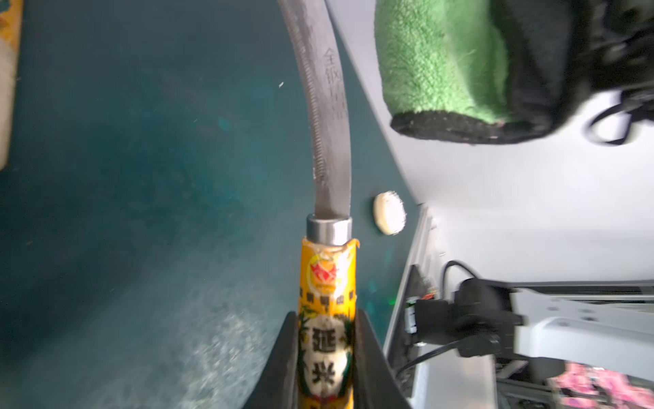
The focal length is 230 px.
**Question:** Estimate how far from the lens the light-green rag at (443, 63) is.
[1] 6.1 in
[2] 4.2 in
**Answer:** 2

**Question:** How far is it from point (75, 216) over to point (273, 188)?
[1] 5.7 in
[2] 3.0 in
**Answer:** 1

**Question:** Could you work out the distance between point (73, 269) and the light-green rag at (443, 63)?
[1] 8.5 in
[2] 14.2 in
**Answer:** 1

